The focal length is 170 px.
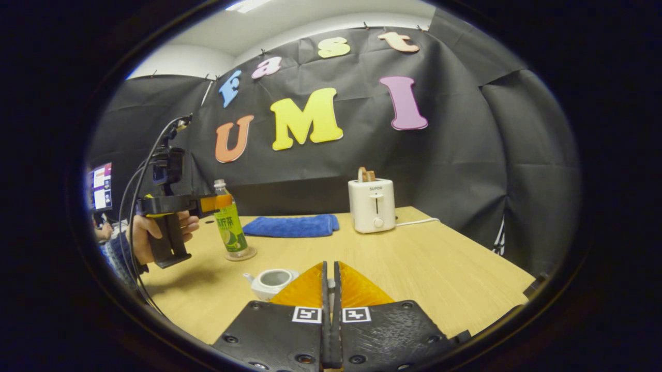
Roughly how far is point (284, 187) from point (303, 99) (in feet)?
1.667

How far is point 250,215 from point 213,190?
0.355 meters

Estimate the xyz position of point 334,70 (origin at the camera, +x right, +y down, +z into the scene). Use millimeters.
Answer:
(4, -718, 664)

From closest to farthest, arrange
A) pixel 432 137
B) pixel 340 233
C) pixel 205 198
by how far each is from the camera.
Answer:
1. pixel 205 198
2. pixel 340 233
3. pixel 432 137

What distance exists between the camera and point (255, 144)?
0.775m

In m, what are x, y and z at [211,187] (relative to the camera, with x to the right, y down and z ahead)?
(-0.784, -0.014, 0.855)

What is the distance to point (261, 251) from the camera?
1.237 ft

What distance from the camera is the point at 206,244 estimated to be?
402 mm

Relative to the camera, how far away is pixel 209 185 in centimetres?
85.6

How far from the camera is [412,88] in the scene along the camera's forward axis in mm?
537

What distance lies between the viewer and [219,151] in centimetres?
83.8

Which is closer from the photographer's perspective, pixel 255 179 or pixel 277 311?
pixel 277 311

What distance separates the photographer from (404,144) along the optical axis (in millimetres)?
605

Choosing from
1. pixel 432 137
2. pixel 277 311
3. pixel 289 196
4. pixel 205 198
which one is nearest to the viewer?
pixel 277 311

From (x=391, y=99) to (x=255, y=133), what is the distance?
0.702m

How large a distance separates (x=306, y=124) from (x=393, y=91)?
1.421 feet

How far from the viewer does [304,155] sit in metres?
0.714

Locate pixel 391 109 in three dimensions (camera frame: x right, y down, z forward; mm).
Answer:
(240, -381, 588)

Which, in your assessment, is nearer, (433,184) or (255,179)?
(433,184)

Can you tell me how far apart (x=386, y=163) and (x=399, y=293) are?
0.557m

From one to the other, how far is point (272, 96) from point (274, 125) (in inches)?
9.18

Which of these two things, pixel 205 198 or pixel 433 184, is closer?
pixel 205 198

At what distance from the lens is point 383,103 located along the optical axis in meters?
0.595
